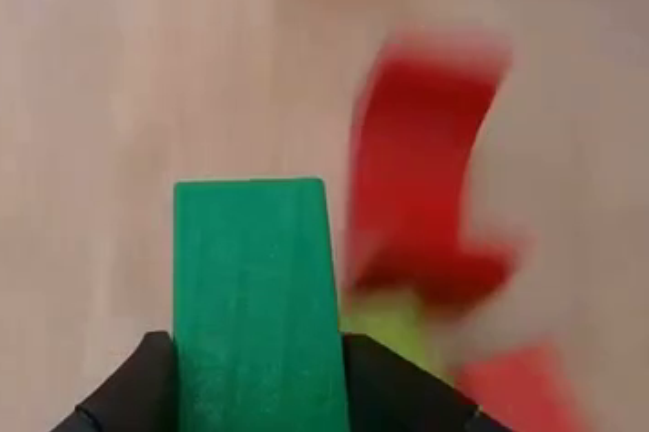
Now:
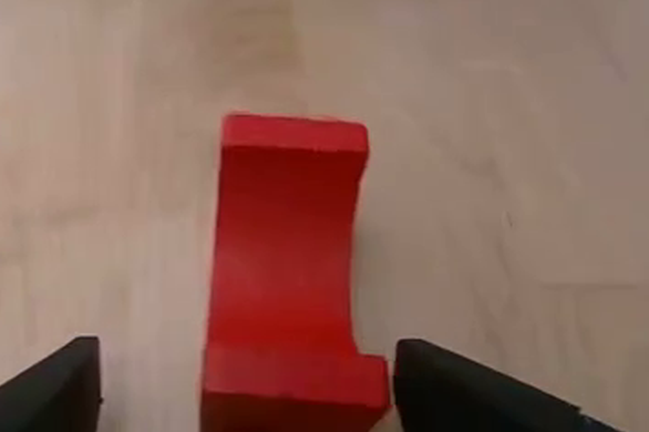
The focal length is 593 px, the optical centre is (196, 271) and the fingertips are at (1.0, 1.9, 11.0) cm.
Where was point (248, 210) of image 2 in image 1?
[392, 129]
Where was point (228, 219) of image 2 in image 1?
[373, 134]
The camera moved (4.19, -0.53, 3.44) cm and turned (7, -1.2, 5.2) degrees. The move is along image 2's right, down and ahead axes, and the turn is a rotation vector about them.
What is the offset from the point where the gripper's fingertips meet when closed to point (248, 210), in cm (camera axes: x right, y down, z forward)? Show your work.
Same point in image 1: (392, 129)
Lens distortion: small
With the camera's turn undone = (392, 129) rotated by (-7, 1.2, -5.2) degrees = (391, 186)
Disparity in x = 391 - 248 = 143 px
Pixels from centre = 391 - 196 = 195 px
Depth = (focal length × move right - pixels from centre × move ahead) / disparity = (593 × 4.19 - 195 × 3.44) / 143 = (2484.67 - 670.8) / 143 = 1813.87 / 143 = 12.7 cm
Right of the camera = (x - centre x) × depth / focal length = (248 - 196) × 12.7 / 593 = 1.1 cm
Down from the camera = (y - centre y) × depth / focal length = (210 - 271) × 12.7 / 593 = -1.3 cm
From the fingertips = (right, down, depth) - fingertips = (1.1, -1.3, 12.7) - (1.0, 1.9, 11.0) = (0.1, -3.2, 1.7) cm
Would the fingertips close on that exact spot? no
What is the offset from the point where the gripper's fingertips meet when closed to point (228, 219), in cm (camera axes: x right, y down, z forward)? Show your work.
Same point in image 1: (373, 134)
Lens distortion: small
With the camera's turn undone = (373, 134) rotated by (-7, 1.2, -5.2) degrees = (373, 192)
Disparity in x = 373 - 228 = 145 px
Pixels from centre = 373 - 196 = 177 px
Depth = (focal length × move right - pixels from centre × move ahead) / disparity = (593 × 4.19 - 177 × 3.44) / 145 = (2484.67 - 608.88) / 145 = 1875.79 / 145 = 12.9 cm
Right of the camera = (x - centre x) × depth / focal length = (228 - 196) × 12.9 / 593 = 0.7 cm
Down from the camera = (y - centre y) × depth / focal length = (219 - 271) × 12.9 / 593 = -1.1 cm
From the fingertips = (right, down, depth) - fingertips = (0.7, -1.1, 12.9) - (1.0, 1.9, 11.0) = (-0.3, -3.0, 1.9) cm
Would the fingertips close on that exact spot? no
